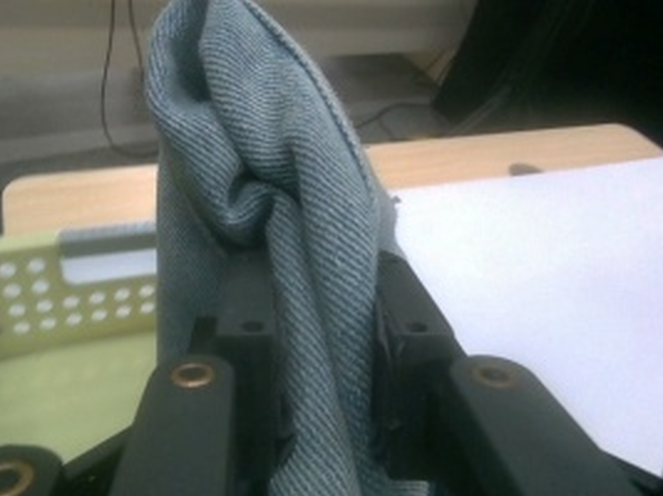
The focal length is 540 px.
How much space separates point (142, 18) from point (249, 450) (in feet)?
4.78

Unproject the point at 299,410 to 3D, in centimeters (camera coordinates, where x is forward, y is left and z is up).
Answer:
(8.6, 0.5, -2.6)

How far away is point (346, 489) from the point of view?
0.282ft

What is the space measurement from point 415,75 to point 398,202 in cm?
192.3

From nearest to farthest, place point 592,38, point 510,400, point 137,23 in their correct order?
point 510,400, point 137,23, point 592,38

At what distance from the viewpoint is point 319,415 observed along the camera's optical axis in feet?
0.28

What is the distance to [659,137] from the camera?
1.27m

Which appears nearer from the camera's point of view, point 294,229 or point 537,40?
point 294,229

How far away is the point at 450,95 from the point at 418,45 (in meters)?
0.21

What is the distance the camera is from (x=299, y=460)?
85mm

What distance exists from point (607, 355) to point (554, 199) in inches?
7.75

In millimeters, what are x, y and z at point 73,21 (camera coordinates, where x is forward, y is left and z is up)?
(1211, 610, 539)

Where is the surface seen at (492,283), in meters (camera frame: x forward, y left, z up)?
(0.463, -0.130, -0.030)

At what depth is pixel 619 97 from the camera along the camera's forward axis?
4.491 ft

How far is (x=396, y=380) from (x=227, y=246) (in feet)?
0.14

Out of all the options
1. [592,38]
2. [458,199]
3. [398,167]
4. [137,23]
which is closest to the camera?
[458,199]

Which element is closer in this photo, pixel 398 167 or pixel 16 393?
pixel 16 393

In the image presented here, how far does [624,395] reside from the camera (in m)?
0.41

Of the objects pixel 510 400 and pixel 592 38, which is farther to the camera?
pixel 592 38

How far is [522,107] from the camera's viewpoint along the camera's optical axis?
164.7 centimetres

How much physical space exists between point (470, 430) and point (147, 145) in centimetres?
163.7

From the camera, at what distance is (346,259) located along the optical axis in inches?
3.56

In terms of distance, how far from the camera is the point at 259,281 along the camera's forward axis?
0.295 feet
